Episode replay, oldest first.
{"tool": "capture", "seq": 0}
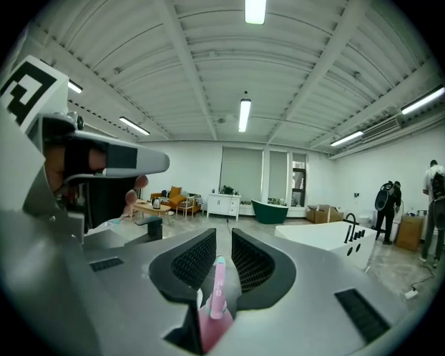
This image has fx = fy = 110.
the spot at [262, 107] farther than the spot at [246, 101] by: 0.48 m
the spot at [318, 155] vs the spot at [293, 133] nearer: the spot at [293, 133]
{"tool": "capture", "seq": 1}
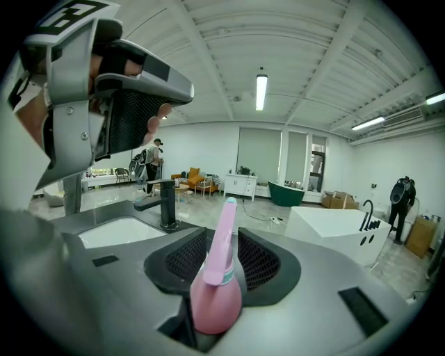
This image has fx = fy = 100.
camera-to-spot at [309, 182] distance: 3.36 m
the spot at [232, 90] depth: 2.07 m
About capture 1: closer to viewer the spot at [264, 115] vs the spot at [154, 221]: the spot at [154, 221]
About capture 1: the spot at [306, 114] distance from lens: 2.38 m
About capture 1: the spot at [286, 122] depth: 2.92 m
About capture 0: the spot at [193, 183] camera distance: 3.93 m
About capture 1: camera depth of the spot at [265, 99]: 2.24 m
